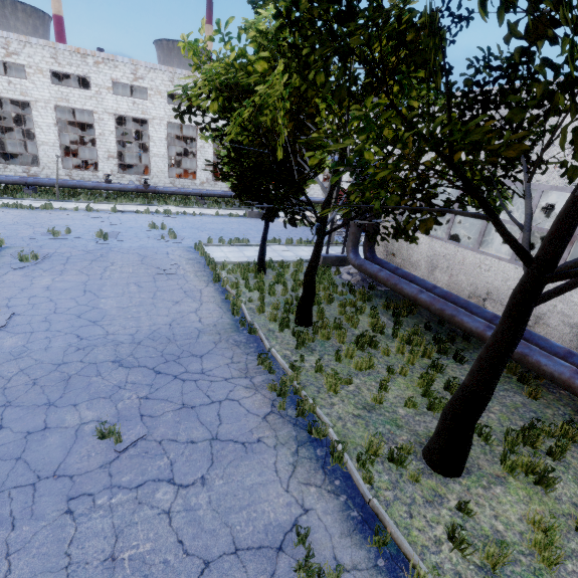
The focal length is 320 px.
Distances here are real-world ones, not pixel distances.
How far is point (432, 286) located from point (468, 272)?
53.7 inches

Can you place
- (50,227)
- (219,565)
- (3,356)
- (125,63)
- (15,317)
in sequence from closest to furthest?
(219,565)
(3,356)
(15,317)
(50,227)
(125,63)

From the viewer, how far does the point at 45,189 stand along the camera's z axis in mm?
27094

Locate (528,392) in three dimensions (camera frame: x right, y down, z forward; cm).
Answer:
(627, 272, 862)

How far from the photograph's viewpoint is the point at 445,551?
4815 millimetres

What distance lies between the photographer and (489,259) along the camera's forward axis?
1131 cm

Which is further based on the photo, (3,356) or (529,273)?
(3,356)

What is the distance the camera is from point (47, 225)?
17717mm

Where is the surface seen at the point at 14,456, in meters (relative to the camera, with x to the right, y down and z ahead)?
(-4.54, 2.78, 5.21)

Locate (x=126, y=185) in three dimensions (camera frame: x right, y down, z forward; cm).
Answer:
(-1404, -891, 2731)

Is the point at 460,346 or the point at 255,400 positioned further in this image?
the point at 460,346

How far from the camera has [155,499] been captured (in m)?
4.91

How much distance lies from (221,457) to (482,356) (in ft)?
15.7

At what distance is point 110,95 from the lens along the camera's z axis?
27.8 metres

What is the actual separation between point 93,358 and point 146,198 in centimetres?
2521

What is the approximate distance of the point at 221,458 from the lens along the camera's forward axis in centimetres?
570

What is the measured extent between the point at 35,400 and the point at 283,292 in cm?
825

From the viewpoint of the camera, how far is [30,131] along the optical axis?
38542 mm

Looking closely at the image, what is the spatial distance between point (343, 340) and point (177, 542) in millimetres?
6591

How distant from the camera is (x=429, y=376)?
28.1ft

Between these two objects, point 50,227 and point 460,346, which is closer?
point 460,346

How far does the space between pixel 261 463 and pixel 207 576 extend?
5.90ft

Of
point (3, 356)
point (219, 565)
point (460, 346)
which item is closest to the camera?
point (219, 565)
